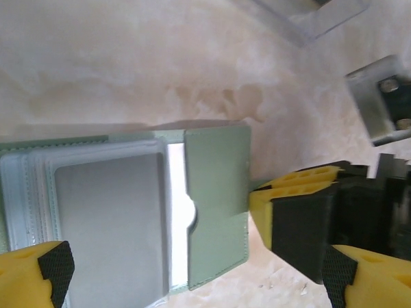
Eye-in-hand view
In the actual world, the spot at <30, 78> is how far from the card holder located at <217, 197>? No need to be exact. 13 centimetres
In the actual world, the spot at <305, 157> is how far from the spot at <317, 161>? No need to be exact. 2 centimetres
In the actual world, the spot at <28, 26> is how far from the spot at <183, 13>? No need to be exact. 8 centimetres
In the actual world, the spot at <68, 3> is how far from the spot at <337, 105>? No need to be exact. 25 centimetres
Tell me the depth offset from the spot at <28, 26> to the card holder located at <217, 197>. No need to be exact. 8 centimetres
